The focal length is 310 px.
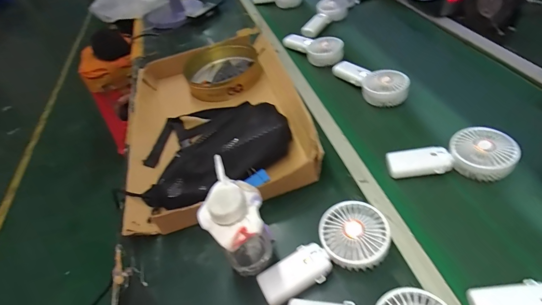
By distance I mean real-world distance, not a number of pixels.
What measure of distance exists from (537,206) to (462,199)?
0.302 ft

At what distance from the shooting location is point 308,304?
0.372 meters

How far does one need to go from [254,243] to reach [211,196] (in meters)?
0.118

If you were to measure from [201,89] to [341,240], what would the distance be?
1.537 ft

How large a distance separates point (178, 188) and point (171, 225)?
6.0 cm

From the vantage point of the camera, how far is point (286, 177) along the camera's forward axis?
19.07 inches

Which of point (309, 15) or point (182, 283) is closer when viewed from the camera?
point (182, 283)

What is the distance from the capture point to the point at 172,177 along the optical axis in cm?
52.2

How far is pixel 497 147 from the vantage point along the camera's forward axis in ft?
1.549

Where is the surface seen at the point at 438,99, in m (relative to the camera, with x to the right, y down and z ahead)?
(0.476, -0.150, 0.883)

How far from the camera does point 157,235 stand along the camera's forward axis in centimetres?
50.2

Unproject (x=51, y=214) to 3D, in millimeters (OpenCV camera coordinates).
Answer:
(-1073, 305, 1514)

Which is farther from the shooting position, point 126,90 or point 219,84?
point 126,90

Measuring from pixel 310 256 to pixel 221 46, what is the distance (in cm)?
60.2

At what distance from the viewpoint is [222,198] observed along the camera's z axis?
0.354 metres

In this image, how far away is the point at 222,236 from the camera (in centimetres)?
34.8

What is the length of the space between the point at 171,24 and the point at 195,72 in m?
0.299

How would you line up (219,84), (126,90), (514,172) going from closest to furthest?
1. (514,172)
2. (219,84)
3. (126,90)

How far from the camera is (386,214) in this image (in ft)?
1.507

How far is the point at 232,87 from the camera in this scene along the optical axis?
2.296ft

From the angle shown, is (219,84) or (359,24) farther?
(359,24)

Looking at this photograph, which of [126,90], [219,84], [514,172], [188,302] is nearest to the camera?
[188,302]

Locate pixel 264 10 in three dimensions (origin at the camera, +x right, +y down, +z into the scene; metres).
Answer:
(-0.023, -0.466, 1.016)
